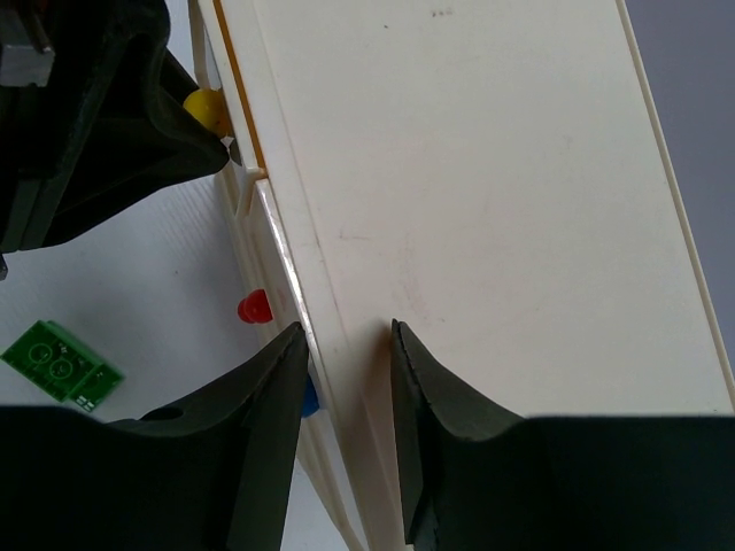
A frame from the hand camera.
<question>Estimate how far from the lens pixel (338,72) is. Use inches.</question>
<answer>5.7 inches</answer>
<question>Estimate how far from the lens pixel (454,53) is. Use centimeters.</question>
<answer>15.7 centimeters</answer>
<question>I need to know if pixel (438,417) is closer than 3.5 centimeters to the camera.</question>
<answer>no</answer>
